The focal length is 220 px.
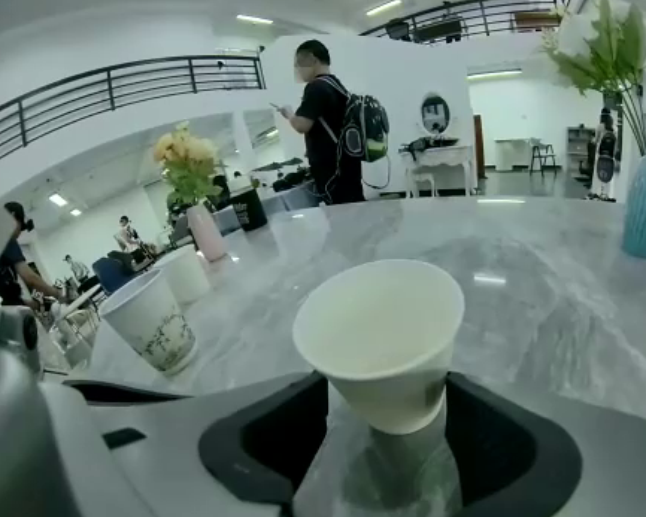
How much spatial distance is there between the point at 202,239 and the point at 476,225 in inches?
21.29

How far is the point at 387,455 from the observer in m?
0.09

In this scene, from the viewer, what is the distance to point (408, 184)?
3.12 meters

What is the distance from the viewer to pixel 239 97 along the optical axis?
13.198 ft

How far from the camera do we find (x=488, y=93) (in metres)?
3.14

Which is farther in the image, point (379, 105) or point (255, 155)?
point (255, 155)

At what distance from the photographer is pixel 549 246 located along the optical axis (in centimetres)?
17.4

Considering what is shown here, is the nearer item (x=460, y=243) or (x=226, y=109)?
(x=460, y=243)

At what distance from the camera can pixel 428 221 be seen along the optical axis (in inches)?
13.65

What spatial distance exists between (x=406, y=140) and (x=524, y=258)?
134.95 inches

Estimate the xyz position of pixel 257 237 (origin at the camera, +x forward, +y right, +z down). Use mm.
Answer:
(589, -168, -53)

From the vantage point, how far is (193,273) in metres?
0.34

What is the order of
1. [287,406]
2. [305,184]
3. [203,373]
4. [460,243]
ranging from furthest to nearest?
[305,184], [460,243], [203,373], [287,406]

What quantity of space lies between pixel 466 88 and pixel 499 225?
350.5 cm

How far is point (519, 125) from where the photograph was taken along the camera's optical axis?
2999 millimetres

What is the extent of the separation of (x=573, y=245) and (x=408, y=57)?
3841mm

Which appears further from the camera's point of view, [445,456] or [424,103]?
[424,103]

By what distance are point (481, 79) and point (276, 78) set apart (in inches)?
161.58

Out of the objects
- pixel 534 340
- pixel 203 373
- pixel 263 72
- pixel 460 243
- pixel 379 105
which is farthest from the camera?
pixel 263 72

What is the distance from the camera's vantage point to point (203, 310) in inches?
12.28

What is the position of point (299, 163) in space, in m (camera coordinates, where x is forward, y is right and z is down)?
(4.188, -0.499, -1.789)

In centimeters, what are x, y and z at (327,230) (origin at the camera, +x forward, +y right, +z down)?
(46.0, 0.8, -5.7)

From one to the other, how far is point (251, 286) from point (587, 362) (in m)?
0.37
